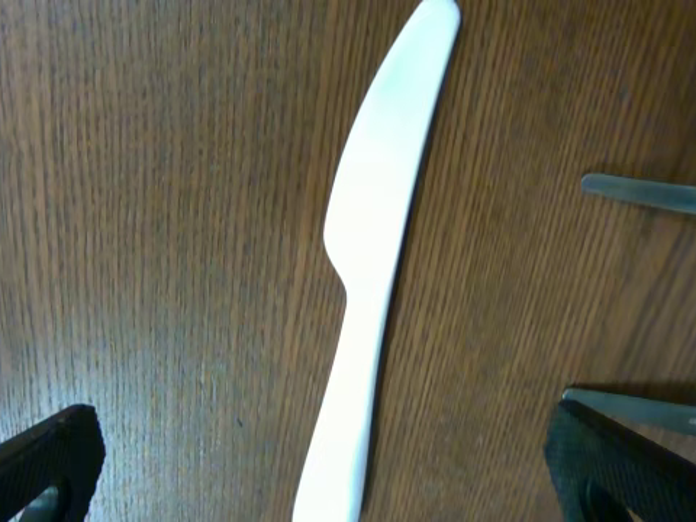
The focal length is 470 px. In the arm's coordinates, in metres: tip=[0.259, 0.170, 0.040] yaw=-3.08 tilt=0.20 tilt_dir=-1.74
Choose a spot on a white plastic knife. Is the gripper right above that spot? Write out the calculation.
White plastic knife: at (369, 261)
Where the gripper would land: (316, 328)
Gap right in the picture ≈ 0.014 m
Gap up in the picture ≈ 0.023 m
Picture right, in the arm's axes = (cos(yaw), sin(yaw)) = (cos(-3.08), sin(-3.08)) = (-0.998, -0.062)
Picture up, in the arm's axes = (-sin(yaw), cos(yaw)) = (0.062, -0.998)
Move = gap right × picture right + gap up × picture up = 0.014 × (-0.998, -0.062) + 0.023 × (0.062, -0.998) = (-0.013, -0.024) m
Target = tip + move = (0.259, 0.170) + (-0.013, -0.024) = (0.246, 0.146) m
Distance to move = √((-0.013)² + (-0.024)²) = 0.027 m
Lined up (within 0.02 m)? 0.027 ≥ 0.02, so no
